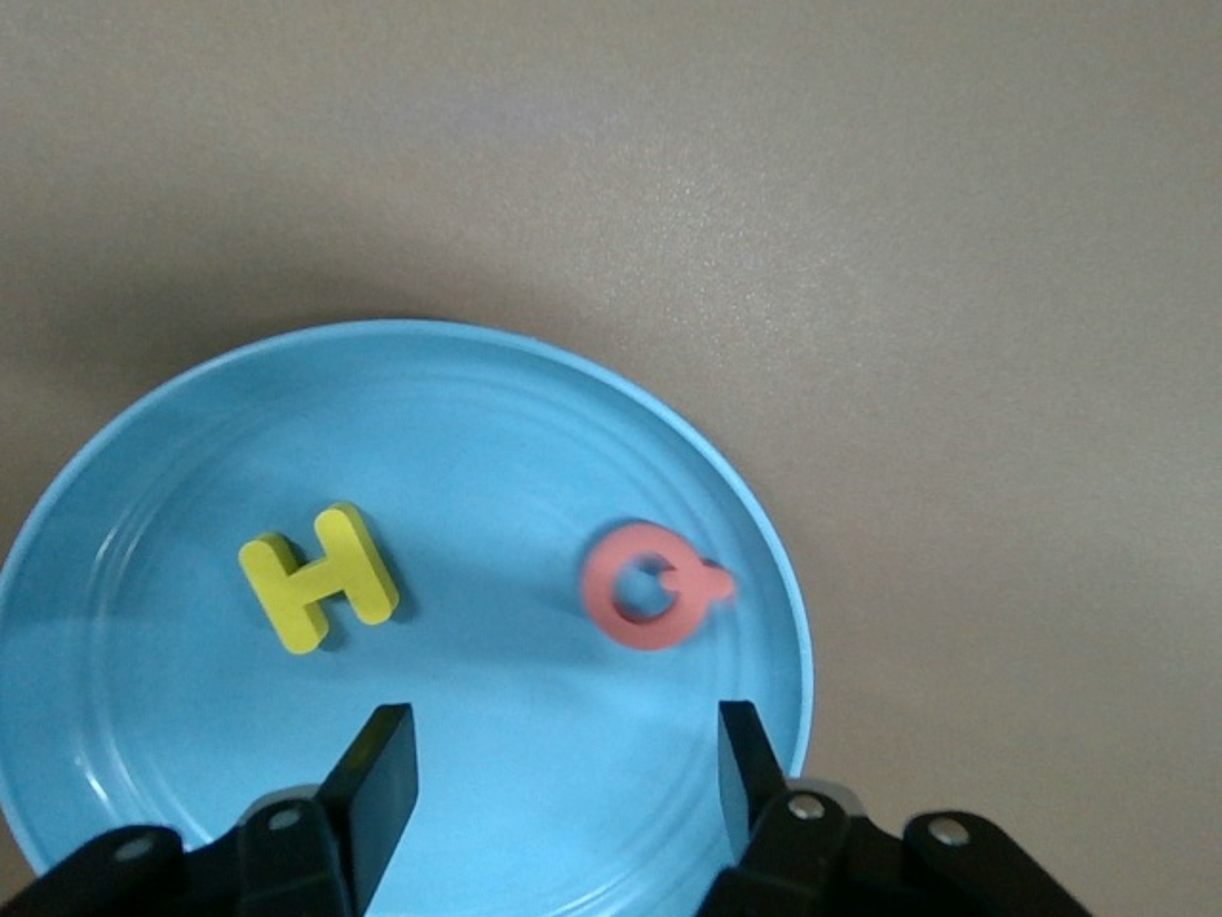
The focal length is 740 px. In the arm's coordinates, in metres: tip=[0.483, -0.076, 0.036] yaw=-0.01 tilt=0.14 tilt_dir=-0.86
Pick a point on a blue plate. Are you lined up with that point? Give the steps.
Blue plate: at (115, 554)
Where the gripper would land: (560, 650)
Offset right in the picture ≈ -0.106 m
Offset up in the picture ≈ 0.035 m
Picture right, in the arm's axes = (cos(yaw), sin(yaw)) = (cos(-0.01), sin(-0.01)) = (1.000, -0.010)
Picture up, in the arm's axes = (-sin(yaw), cos(yaw)) = (0.010, 1.000)
Move = offset right × picture right + offset up × picture up = -0.106 × (1.000, -0.010) + 0.035 × (0.010, 1.000) = (-0.106, 0.036) m
Goal = tip + move = (0.483, -0.076) + (-0.106, 0.036) = (0.377, -0.040) m
Distance to move = √((-0.106)² + 0.036²) = 0.112 m
Lined up (within 0.02 m)? 0.112 ≥ 0.02, so no
